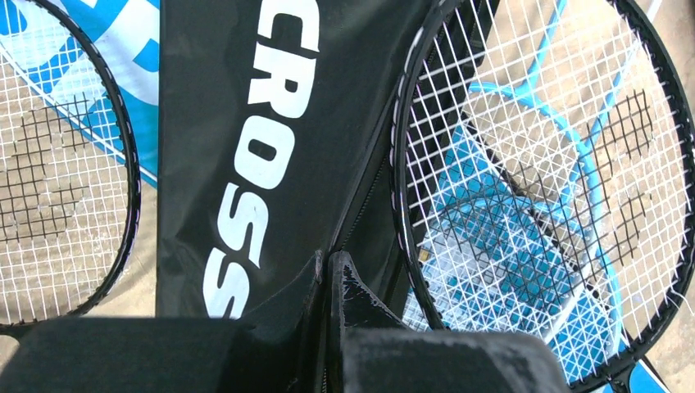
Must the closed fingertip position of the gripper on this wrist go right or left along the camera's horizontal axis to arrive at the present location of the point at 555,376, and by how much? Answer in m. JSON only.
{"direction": "right", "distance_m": 0.027}

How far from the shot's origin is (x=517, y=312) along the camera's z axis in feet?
0.94

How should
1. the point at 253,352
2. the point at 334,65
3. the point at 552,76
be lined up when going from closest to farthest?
the point at 253,352
the point at 334,65
the point at 552,76

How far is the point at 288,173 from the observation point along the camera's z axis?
0.25m

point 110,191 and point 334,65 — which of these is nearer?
point 334,65

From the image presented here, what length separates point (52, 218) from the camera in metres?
0.27

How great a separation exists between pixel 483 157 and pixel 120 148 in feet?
0.93

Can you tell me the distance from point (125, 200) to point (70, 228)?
46 millimetres

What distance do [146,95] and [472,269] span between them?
286 mm

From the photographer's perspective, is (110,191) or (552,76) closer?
(110,191)

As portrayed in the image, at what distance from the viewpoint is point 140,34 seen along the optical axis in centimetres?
26.0

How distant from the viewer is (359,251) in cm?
21.9

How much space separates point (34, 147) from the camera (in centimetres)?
26.3

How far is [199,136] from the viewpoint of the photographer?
0.26 meters

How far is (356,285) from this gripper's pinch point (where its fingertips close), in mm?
43

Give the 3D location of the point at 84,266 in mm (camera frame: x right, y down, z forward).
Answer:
(-206, 51, 267)

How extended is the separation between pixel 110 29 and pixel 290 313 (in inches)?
11.23

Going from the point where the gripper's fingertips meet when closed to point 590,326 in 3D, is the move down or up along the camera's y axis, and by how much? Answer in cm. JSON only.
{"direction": "down", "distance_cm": 8.0}

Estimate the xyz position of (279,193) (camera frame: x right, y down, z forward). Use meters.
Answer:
(-0.053, -0.005, 0.252)

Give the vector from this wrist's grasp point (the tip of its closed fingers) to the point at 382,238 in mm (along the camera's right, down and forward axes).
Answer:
(26, -1, 70)

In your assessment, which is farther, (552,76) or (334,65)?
(552,76)

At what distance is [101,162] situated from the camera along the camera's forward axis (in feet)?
0.86

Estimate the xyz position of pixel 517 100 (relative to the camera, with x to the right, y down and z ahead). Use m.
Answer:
(0.138, -0.084, 0.293)

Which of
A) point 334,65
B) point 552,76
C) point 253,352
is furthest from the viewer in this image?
point 552,76

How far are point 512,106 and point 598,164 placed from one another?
92 millimetres

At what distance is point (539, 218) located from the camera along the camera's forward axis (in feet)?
0.95

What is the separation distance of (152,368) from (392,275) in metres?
0.20
